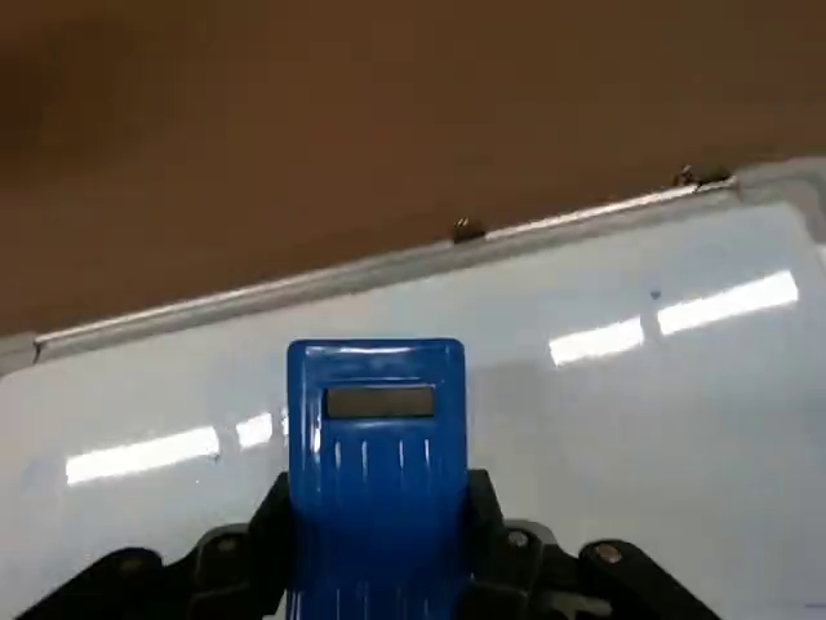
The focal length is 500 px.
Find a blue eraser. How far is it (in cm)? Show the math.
Pixel: (373, 426)
Endpoints: (288, 479), (467, 479)
Apparent size = 467 - 288 = 179 px
Real size ~ 4.6 cm
Distance from the camera = focal length * real size / apparent size = 500 * 4.6 / 179 = 12.8 cm
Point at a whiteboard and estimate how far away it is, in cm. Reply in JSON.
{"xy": [620, 375], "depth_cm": 23.0}
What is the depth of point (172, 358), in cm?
26.7
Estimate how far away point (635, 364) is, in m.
0.230
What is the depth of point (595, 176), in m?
0.266
